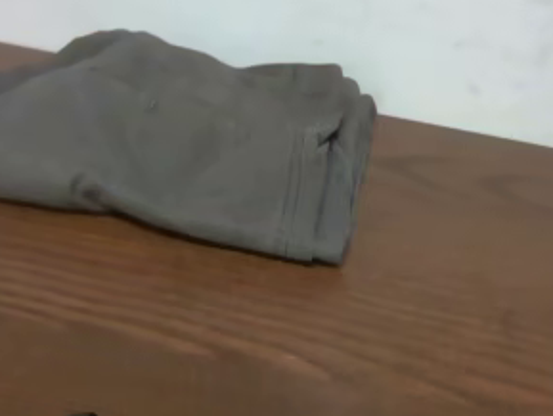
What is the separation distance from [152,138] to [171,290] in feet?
0.43

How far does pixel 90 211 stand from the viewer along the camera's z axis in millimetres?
430

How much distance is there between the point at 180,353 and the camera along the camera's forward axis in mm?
328

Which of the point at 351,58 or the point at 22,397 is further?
the point at 351,58

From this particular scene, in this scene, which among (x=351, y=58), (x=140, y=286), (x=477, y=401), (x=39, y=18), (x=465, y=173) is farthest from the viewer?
(x=39, y=18)

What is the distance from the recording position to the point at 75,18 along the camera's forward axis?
0.62m

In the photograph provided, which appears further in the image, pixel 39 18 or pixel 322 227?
pixel 39 18

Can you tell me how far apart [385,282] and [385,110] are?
0.25m

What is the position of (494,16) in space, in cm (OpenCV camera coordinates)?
(18.7, -16.6, 51.3)

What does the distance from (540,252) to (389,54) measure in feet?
0.77

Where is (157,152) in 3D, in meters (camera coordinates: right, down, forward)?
(-0.076, -0.037, 0.446)

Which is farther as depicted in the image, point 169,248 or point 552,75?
point 552,75

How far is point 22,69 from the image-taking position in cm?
53.0

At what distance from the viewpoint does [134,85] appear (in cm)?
50.7

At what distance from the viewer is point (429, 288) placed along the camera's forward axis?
0.38 metres

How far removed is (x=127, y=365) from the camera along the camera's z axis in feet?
1.05

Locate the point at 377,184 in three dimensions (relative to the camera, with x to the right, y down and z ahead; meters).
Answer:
(0.080, -0.018, 0.482)

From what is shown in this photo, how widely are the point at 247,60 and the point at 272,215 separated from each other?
23.8 centimetres

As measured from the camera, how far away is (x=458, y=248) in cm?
41.5

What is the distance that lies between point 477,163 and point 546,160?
7.5 cm

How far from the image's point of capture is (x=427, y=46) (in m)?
0.54

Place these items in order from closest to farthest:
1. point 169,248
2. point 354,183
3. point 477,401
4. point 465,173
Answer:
point 477,401
point 169,248
point 354,183
point 465,173

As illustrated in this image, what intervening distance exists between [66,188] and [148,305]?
0.10 m
